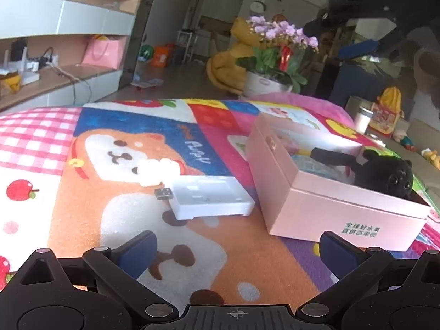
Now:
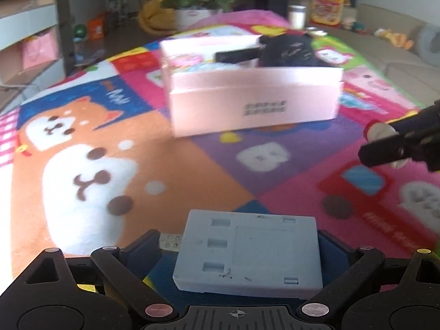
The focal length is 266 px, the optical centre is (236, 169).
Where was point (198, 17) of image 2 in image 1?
[269, 88]
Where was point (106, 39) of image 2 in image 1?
[165, 70]
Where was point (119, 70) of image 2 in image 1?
[198, 119]
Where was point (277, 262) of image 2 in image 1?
out of view
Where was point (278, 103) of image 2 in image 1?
[373, 228]
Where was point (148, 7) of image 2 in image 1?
[219, 57]
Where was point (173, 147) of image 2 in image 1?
[265, 244]
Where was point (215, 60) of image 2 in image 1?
[310, 155]
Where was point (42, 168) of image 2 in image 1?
[100, 204]
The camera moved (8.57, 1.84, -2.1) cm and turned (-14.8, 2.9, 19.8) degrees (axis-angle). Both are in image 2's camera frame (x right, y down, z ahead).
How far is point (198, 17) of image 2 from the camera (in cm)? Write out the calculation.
In image 1: (269, 88)
Lens distortion: too large to triangulate
Estimated depth ~ 115.6 cm
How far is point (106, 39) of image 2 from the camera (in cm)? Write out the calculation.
In image 1: (165, 70)
Lens distortion: too large to triangulate
Estimated depth ~ 326.0 cm
